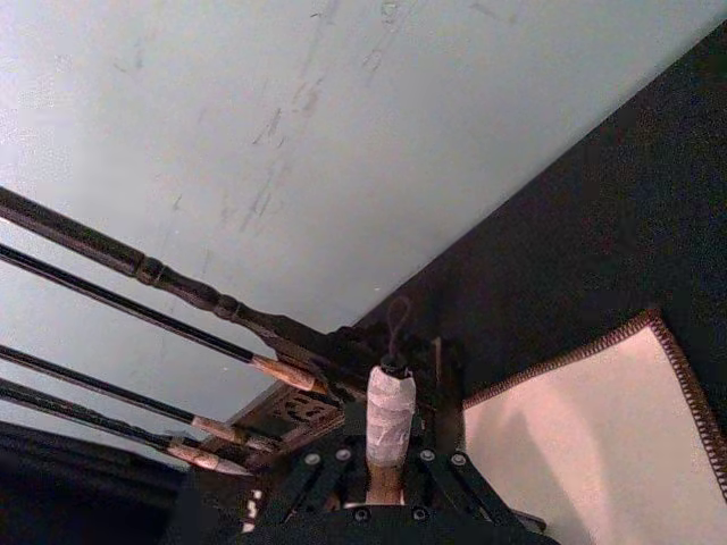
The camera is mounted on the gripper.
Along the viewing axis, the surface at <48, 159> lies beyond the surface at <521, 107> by 7.6 cm.
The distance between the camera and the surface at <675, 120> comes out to 24.3 cm.
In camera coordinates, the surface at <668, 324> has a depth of 19.8 cm.
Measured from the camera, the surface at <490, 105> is 30.2 cm away.
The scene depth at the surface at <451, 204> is 37.0 cm.
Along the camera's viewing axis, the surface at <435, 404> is 27.5 cm out.
